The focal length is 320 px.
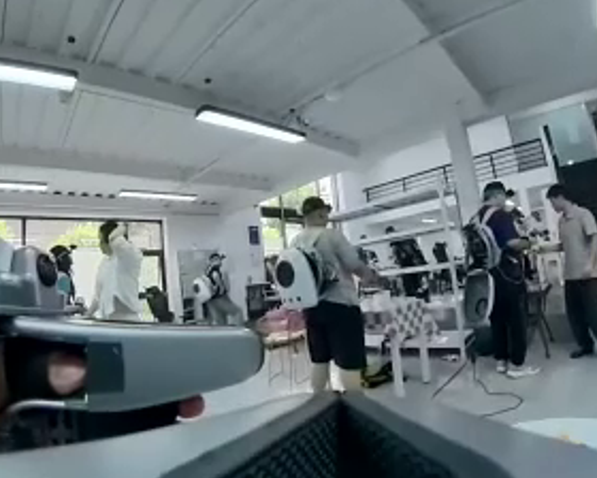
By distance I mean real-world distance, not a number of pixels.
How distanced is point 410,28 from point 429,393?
2.758m

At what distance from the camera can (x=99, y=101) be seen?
2.612 meters

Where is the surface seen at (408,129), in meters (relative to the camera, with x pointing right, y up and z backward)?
(1.353, 1.387, -3.748)

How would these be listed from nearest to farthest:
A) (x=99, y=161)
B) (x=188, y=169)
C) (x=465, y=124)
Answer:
1. (x=465, y=124)
2. (x=99, y=161)
3. (x=188, y=169)

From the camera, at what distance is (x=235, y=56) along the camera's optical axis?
7.727 ft

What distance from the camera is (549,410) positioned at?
1502 millimetres

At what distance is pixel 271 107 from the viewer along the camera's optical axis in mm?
3221

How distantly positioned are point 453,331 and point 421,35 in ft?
9.698

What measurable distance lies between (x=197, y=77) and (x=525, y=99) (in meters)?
3.222

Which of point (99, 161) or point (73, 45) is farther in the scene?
point (99, 161)

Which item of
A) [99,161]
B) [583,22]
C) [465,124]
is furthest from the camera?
[99,161]

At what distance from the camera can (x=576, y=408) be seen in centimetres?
140.0

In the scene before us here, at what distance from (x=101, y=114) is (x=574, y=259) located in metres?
4.426

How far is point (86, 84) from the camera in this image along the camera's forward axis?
82.91 inches

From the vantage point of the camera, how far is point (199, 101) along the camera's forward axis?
2.763 meters

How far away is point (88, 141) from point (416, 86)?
11.808 ft

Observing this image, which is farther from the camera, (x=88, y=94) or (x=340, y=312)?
(x=88, y=94)

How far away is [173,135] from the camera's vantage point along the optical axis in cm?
352.8

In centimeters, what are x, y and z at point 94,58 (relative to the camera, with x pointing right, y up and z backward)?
(-156.3, 132.2, -208.3)

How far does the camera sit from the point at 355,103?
10.670ft

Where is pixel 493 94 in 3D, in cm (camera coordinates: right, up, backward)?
(208.6, 158.8, -292.4)

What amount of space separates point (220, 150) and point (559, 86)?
402.5 centimetres

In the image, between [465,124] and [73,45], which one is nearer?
[73,45]
